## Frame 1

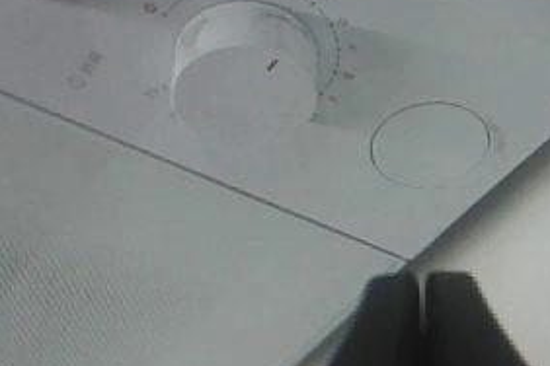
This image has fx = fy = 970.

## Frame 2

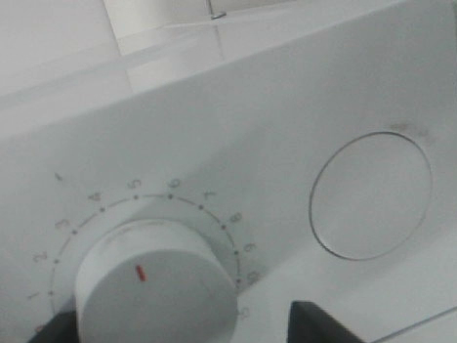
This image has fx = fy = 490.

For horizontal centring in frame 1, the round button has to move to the left.
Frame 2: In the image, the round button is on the right.
